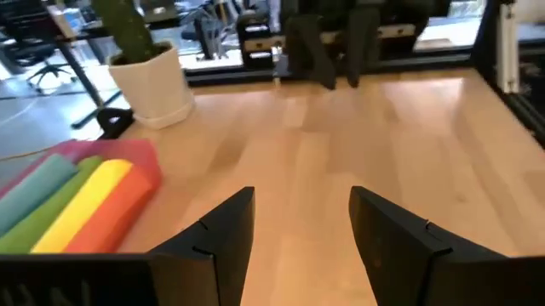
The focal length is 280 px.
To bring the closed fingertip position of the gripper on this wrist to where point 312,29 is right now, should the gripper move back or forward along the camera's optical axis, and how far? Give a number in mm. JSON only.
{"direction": "forward", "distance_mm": 149}

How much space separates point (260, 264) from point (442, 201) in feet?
0.748

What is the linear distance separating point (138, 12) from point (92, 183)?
1.011 ft

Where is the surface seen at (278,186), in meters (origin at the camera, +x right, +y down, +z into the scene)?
(0.004, 0.043, 0.390)

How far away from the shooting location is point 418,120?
0.458m

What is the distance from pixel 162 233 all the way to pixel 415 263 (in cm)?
35.6

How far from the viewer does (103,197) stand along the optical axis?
34.7cm

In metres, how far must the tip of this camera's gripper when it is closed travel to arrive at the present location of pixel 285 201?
0.261

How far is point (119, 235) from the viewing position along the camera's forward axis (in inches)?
13.87

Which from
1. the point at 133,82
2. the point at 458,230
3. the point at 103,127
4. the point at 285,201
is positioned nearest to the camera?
the point at 458,230

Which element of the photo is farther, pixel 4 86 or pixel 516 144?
pixel 4 86

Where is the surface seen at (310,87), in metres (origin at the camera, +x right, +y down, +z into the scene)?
(0.078, -0.152, 0.611)

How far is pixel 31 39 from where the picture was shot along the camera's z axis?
6.493ft

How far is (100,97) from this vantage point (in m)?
2.843

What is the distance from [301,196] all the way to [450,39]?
21.76 inches

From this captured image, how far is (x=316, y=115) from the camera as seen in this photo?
51.9 centimetres

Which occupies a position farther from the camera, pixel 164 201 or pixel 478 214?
pixel 164 201

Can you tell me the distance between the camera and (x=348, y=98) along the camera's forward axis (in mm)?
548

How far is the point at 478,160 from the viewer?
0.369 m

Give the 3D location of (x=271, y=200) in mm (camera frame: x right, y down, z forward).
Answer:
(-5, 60, 373)

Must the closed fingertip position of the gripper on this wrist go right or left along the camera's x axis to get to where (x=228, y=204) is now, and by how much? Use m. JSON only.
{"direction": "left", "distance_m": 0.025}

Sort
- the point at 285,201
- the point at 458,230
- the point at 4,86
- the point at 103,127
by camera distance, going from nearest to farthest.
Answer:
the point at 458,230 < the point at 285,201 < the point at 103,127 < the point at 4,86

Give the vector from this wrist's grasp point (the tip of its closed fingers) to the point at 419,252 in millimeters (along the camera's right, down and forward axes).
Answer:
(21, 2, -50)

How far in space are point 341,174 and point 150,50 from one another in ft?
1.356

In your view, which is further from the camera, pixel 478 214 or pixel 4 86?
pixel 4 86

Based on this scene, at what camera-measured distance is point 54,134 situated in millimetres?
2463

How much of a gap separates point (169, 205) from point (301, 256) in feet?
0.680
